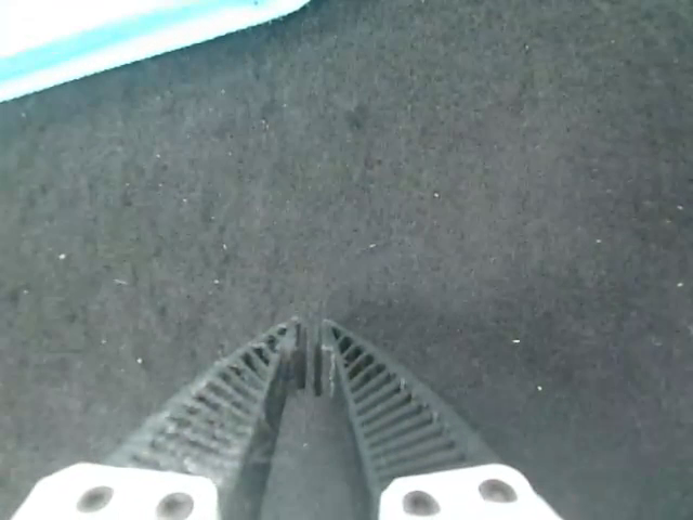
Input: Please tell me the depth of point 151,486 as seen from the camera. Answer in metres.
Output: 0.076 m
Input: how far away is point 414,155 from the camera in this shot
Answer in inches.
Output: 5.8 in
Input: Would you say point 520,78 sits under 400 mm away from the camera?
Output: Yep
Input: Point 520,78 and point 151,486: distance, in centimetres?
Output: 14.1 cm
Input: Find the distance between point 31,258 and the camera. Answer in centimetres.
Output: 15.2 cm
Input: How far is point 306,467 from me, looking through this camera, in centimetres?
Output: 13.7 cm
